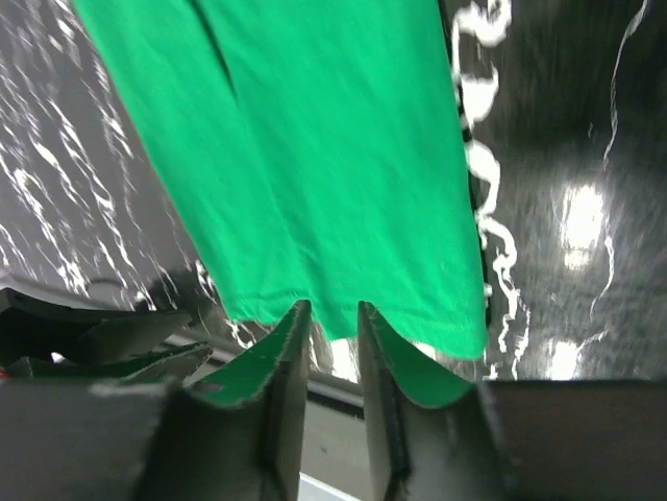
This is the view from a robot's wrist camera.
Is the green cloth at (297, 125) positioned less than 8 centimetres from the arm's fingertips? no
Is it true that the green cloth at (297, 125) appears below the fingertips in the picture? no
